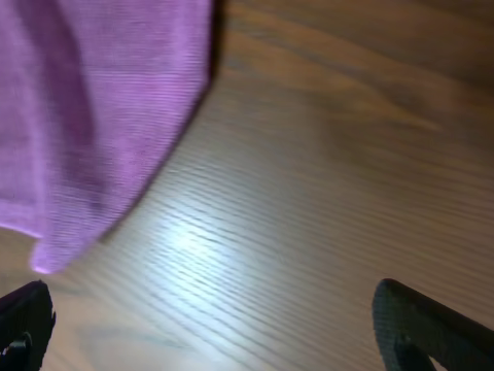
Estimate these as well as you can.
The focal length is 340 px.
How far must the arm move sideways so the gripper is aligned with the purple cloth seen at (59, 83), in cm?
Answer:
10.6 centimetres left.
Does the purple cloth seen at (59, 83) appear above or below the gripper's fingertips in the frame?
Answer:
Above.
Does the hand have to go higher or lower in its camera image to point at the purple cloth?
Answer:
Up.
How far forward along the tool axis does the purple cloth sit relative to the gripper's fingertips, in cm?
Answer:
16.9 centimetres.
